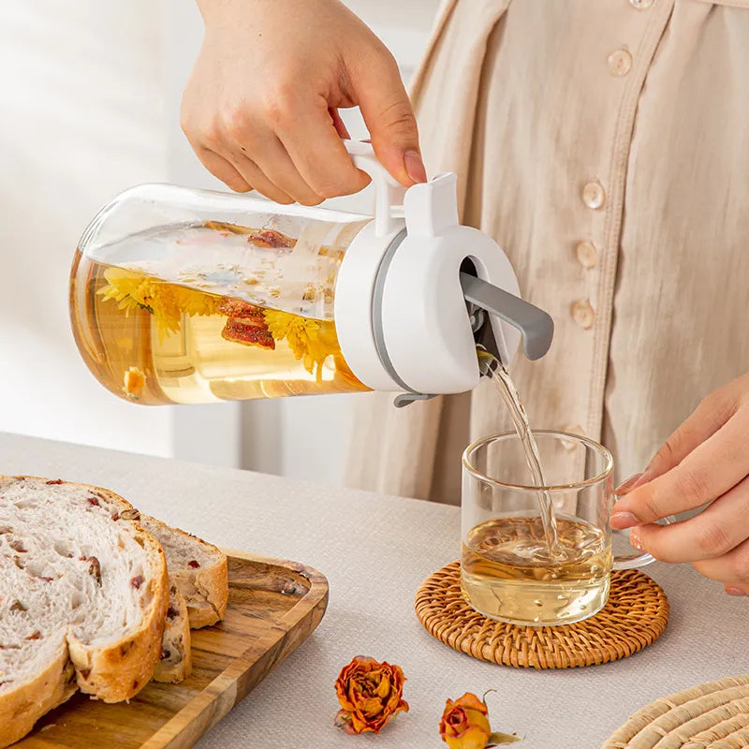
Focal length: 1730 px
Estimate the glass pitcher located at (291,295)'s real width, not how big it looks in the image. (in cm) Format: JSON
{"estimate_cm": 12.8}
Estimate the white plastic lid located at (417,289)'s real width, not how big it looks in the image. (in cm) Format: JSON
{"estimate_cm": 8.3}
What's the physical length of the white plastic lid located at (417,289) in cm? Format: JSON
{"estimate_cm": 11.6}
How far back from the lens is the slice of bread located at (194,571) in cm? Format: JSON
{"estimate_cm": 86.8}
Please estimate the real-world length of the glass pitcher located at (291,295), taking its longest visible dimension. (in cm) Format: JSON
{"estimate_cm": 23.7}
